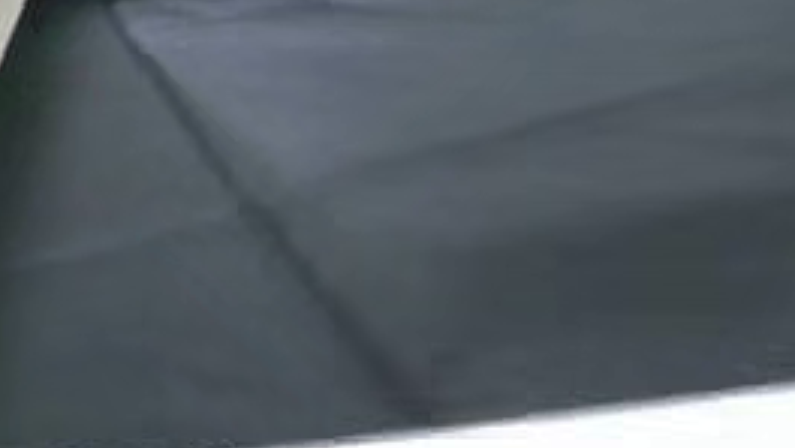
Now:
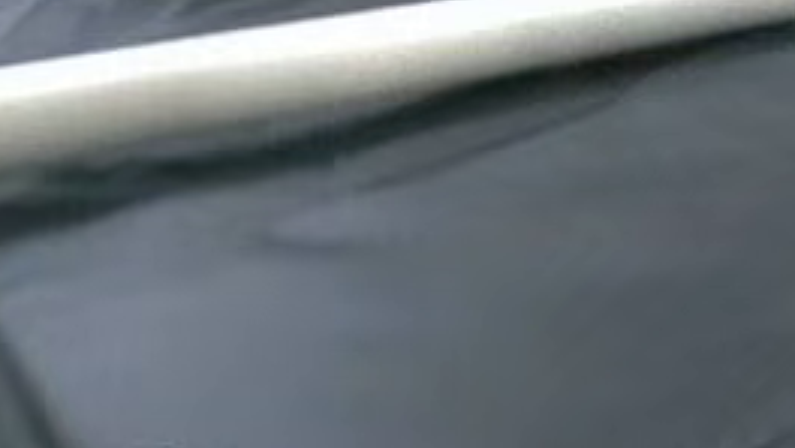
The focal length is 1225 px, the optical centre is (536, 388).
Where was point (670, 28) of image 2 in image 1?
out of view
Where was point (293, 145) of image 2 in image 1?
out of view
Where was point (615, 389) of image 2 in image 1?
[547, 81]
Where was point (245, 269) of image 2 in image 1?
[310, 19]
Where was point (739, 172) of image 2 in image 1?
out of view
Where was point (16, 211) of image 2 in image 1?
out of view
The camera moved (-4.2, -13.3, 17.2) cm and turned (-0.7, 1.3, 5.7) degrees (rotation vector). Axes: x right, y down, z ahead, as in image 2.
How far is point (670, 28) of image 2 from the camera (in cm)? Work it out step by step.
Same point in image 1: out of view, so can't triangulate
Estimated depth ≈ 52.7 cm
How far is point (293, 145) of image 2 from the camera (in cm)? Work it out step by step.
Same point in image 1: out of view, so can't triangulate
Estimated depth ≈ 49.0 cm
